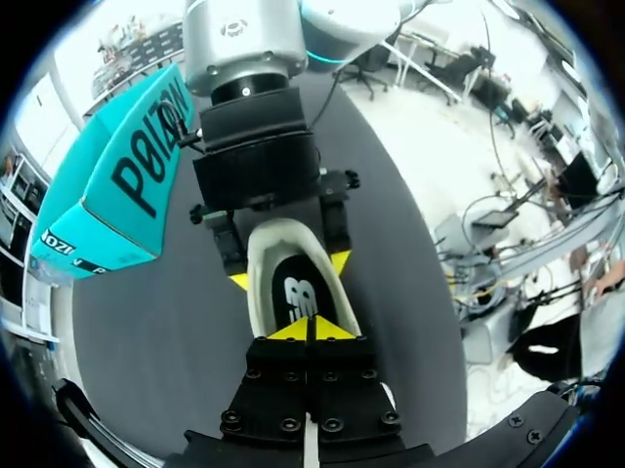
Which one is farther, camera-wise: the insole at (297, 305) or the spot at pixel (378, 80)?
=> It would be the spot at pixel (378, 80).
